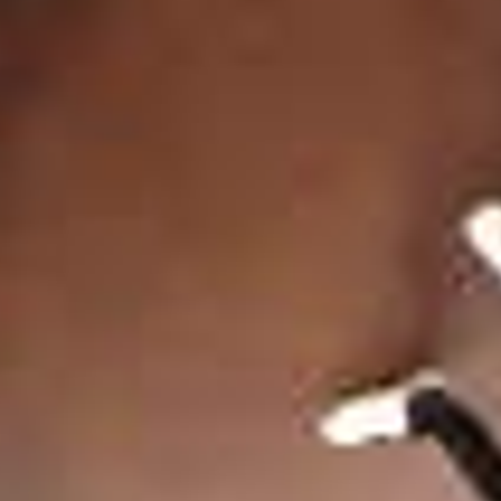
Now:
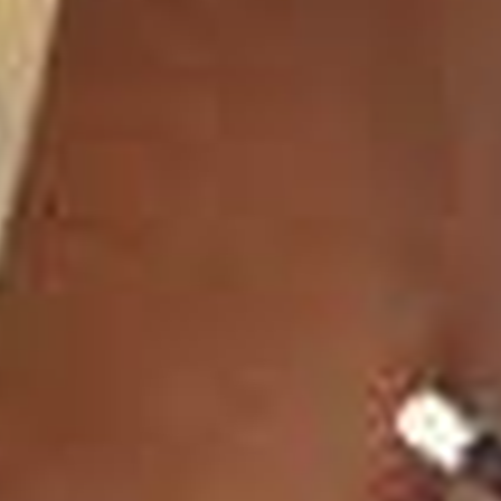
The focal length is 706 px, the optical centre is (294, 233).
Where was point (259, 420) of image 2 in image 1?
[327, 193]
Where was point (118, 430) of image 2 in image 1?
[182, 177]
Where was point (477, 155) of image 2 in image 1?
out of view
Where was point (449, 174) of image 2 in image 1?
out of view
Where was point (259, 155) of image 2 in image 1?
out of view
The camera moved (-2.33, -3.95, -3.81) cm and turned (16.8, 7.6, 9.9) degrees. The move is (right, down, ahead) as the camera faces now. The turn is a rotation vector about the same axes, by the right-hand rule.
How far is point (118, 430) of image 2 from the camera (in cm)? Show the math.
In image 1: (182, 177)
Lens distortion: too large to triangulate
Depth ≈ 104.6 cm
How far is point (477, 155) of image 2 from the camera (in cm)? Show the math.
In image 1: out of view, so can't triangulate
Depth ≈ 144.9 cm
